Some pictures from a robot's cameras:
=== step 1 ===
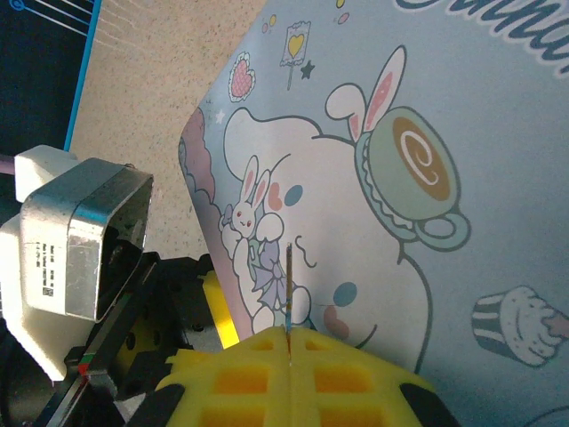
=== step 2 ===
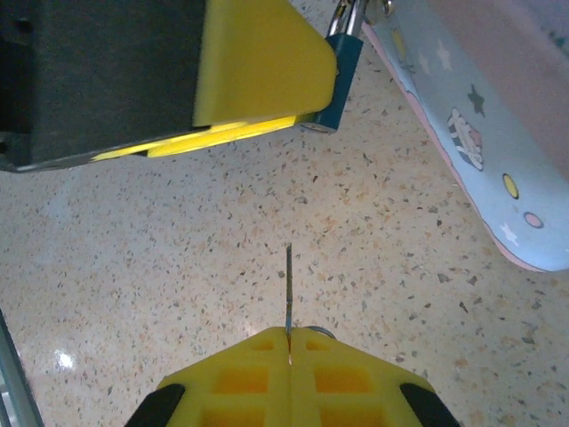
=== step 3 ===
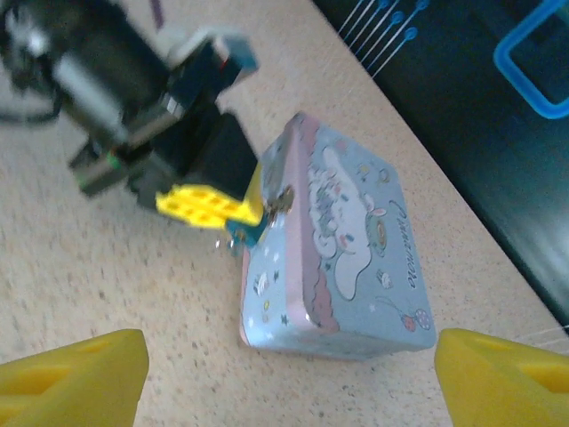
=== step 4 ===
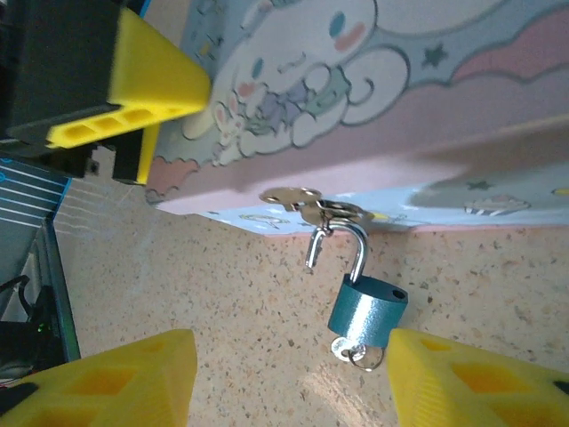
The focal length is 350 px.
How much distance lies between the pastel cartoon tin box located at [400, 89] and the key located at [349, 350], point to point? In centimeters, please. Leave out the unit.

11.1

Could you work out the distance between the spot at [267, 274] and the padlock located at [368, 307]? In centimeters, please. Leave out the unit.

8.5

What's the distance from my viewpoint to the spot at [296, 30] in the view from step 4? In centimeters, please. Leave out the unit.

11.2

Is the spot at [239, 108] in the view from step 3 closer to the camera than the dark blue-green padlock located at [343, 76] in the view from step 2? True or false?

false

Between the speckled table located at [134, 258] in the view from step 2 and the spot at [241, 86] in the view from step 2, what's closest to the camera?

spot at [241, 86] in the view from step 2

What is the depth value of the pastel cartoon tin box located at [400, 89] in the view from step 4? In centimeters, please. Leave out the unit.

7.9

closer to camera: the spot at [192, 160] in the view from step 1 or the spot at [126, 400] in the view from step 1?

spot at [126, 400] in the view from step 1

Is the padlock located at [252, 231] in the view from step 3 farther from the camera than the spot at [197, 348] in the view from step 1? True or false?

true

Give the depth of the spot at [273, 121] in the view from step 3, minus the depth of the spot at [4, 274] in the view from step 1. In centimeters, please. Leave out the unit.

31.1

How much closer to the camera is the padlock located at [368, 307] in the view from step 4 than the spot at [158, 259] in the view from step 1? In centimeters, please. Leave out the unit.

5.4

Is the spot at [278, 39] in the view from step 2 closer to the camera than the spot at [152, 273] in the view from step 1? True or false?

true

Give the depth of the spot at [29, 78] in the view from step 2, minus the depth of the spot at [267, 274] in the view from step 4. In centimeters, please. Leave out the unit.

-13.3

